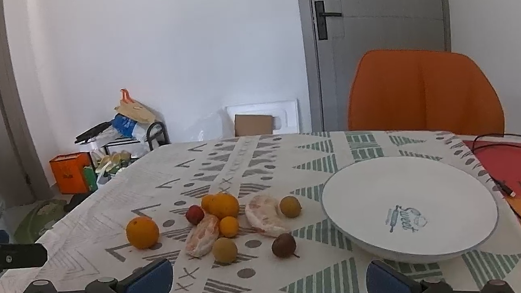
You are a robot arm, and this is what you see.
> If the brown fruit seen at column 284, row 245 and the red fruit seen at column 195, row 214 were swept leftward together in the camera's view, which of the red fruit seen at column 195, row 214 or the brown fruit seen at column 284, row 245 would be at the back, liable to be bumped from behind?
the brown fruit
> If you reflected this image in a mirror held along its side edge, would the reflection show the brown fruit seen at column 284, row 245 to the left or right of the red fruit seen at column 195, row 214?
left
